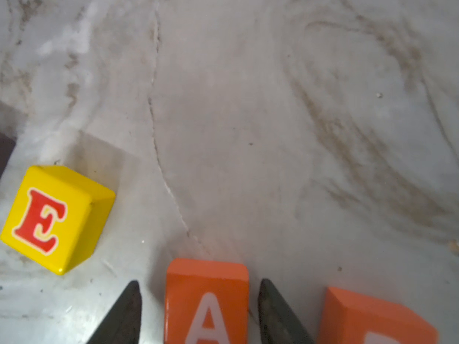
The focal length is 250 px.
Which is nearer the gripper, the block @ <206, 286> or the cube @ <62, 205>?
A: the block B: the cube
A
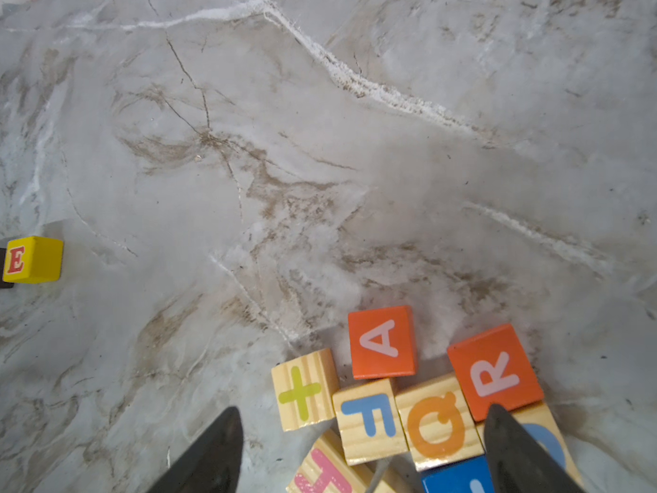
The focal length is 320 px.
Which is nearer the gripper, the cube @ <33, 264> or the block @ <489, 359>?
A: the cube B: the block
B
